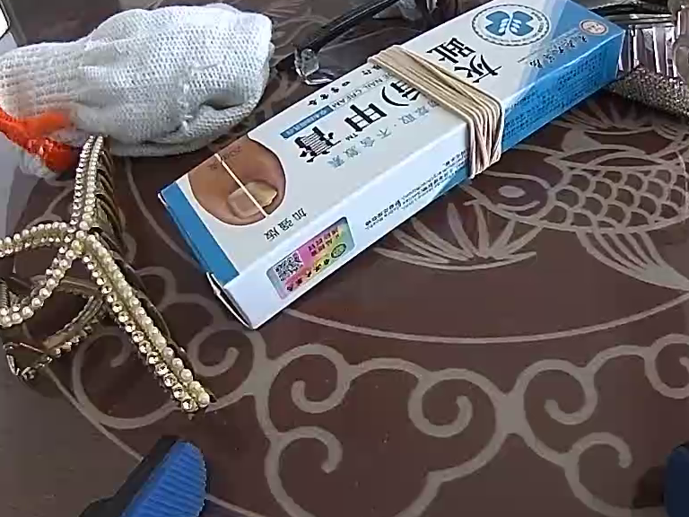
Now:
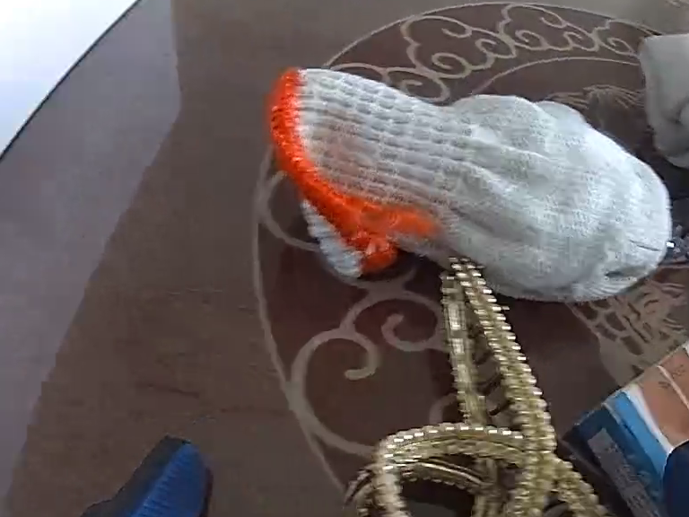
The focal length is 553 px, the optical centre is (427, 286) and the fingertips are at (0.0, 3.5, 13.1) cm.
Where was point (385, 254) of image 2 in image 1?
[55, 152]
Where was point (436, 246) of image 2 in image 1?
[80, 133]
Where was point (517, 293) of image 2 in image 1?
[144, 148]
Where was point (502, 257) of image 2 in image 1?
[110, 120]
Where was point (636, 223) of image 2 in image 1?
[213, 55]
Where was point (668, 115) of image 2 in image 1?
out of view
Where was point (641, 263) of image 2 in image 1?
[230, 85]
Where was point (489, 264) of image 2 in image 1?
[107, 130]
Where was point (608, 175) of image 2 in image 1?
[185, 31]
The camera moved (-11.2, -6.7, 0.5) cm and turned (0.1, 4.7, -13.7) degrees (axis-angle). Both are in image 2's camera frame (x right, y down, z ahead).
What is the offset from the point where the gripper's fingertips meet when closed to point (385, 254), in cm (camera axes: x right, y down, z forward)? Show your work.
Match in image 1: (55, 152)
Lens distortion: too large to triangulate
Depth ≈ 13.8 cm
Right of the camera = (x - centre x) * depth / focal length = (385 - 427) * 13.8 / 553 = -1.0 cm
Down from the camera = (y - centre y) * depth / focal length = (254 - 286) * 13.8 / 553 = -0.8 cm
From the fingertips = (right, down, depth) - fingertips = (-1.0, -0.8, 13.8) - (0.0, 3.5, 13.1) = (-1.0, -4.3, 0.7) cm
If I closed now, would that point be between the fingertips? no
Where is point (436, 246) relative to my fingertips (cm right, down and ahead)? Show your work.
Match in image 1: (80, 133)
Lens distortion: too large to triangulate
Depth ≈ 13.8 cm
Right of the camera = (x - centre x) * depth / focal length = (436 - 427) * 13.8 / 553 = 0.2 cm
Down from the camera = (y - centre y) * depth / focal length = (246 - 286) * 13.8 / 553 = -1.0 cm
From the fingertips = (right, down, depth) - fingertips = (0.2, -1.0, 13.8) - (0.0, 3.5, 13.1) = (0.2, -4.5, 0.7) cm
If I closed now, would that point be between the fingertips? no
